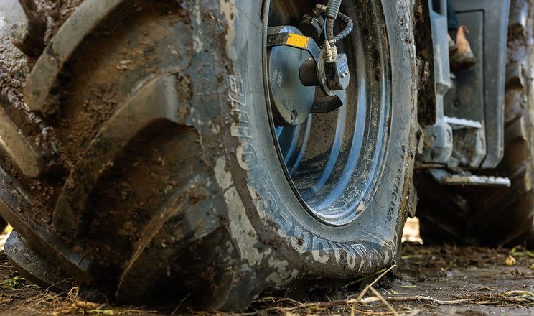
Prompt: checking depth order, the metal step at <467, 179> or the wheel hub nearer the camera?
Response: the wheel hub

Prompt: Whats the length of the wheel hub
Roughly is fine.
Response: about 1 foot

